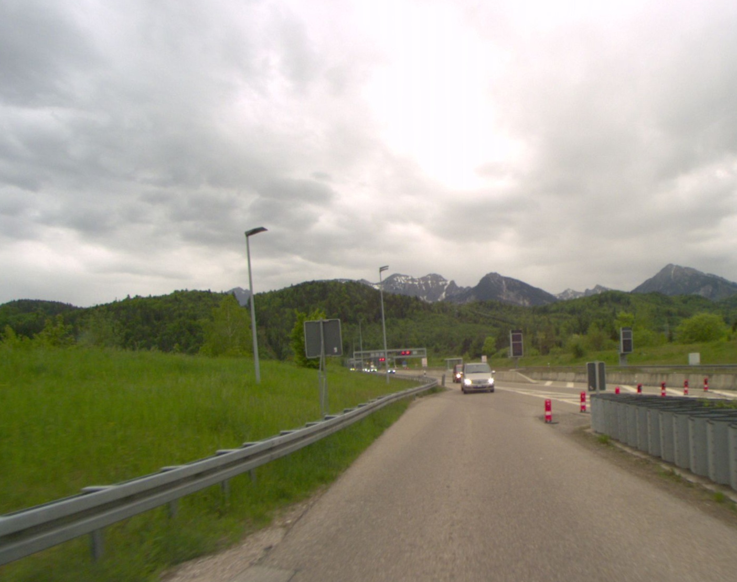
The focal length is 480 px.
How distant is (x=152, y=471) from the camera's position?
7.21 metres

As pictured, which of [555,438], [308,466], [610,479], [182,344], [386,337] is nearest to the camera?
[610,479]

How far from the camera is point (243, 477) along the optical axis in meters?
6.07

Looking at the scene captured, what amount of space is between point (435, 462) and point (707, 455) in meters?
4.76

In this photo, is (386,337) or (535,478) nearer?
(535,478)

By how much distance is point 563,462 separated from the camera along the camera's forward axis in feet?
25.8

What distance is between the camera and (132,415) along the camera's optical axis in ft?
31.9

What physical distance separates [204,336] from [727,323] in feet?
240

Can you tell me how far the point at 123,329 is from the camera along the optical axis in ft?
108

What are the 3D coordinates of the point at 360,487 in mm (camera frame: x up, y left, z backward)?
(-2962, 112, -7024)

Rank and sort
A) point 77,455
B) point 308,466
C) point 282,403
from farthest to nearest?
1. point 282,403
2. point 308,466
3. point 77,455

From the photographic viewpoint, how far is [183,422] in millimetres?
9674

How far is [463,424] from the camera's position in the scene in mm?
14107

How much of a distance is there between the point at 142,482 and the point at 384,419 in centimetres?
918

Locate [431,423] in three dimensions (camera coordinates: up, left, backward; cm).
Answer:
(-428, -212, -1515)

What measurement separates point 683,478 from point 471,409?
14.0 m

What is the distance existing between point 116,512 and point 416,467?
5175 millimetres

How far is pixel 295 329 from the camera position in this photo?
46.9 m

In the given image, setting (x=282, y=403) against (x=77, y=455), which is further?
(x=282, y=403)

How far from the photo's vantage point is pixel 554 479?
6608mm

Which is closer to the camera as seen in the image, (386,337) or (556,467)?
(556,467)

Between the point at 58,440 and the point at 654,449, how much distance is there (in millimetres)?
8833

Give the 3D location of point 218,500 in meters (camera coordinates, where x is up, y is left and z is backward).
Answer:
(-2.61, 1.82, -6.08)
